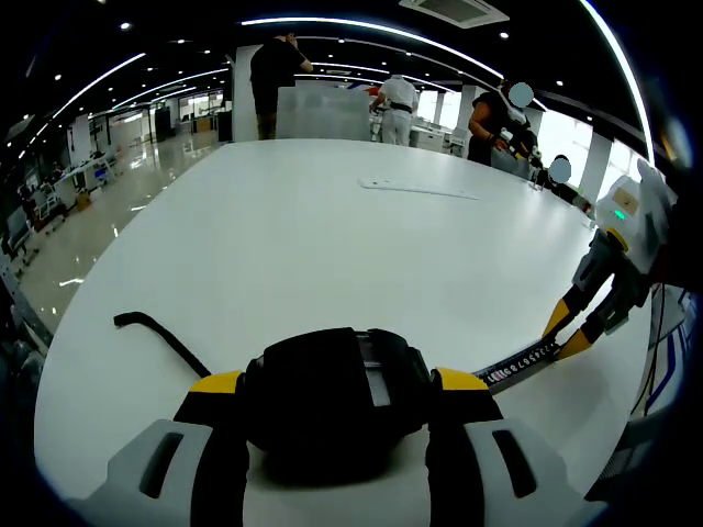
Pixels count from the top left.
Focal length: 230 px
> Between the case at 335,389 and pixel 171,212, how far is it?
about 41.7 centimetres
> With the case at 335,389 as zero, what's the depth of pixel 443,253?
about 23.0 centimetres
> If you stretched a string from pixel 388,92 straight to pixel 425,430, how long would it be?
about 287.1 centimetres
> Depth estimate for pixel 425,430, please.
about 12.0 centimetres
> From where this photo was taken, how far away is pixel 475,197?
about 53.2 centimetres
> How far is pixel 230,368 from me, looking through this camera?
about 14.5 centimetres
> Need depth of pixel 177,347 from the camera.
about 12.8 centimetres
> How far from pixel 475,197 is pixel 443,253?
about 35.9 centimetres
